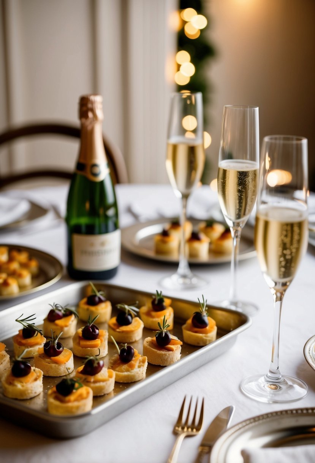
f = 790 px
I'm trying to tell which is farther from the camera, the glass stem @ column 274, row 352 or the plate of canapés @ column 196, row 241. Answer: The plate of canapés
wondering how long the glass stem @ column 274, row 352 is Answer: About 93 mm
If you measured the green glass bottle @ column 92, row 203 with a tape, what would you get along its longest side? Answer: About 253 mm
Whats the length of the champagne glass with bubbles @ column 279, row 248 Answer: About 257 mm
How long is it, the plate of canapés @ column 196, row 241? Answer: About 198 mm
